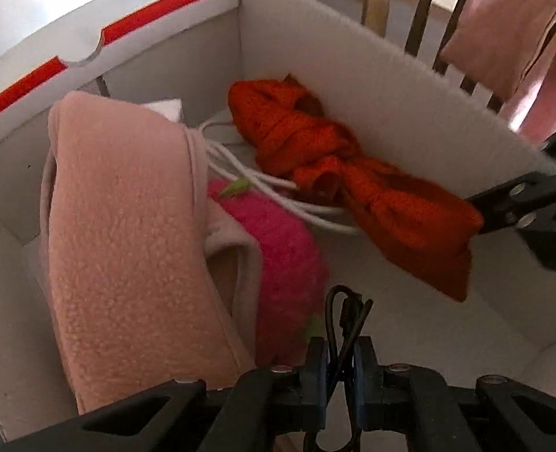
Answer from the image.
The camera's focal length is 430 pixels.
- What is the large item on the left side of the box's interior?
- A folded pinkish fabric item
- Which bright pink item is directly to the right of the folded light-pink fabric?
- A fuzzy, rounded, bright pink item
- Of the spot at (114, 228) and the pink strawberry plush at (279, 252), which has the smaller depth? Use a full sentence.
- Depth-wise, of the spot at (114, 228) and the pink strawberry plush at (279, 252), the nearer is the spot at (114, 228).
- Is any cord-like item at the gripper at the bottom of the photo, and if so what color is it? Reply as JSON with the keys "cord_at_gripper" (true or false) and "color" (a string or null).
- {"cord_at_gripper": true, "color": "black"}
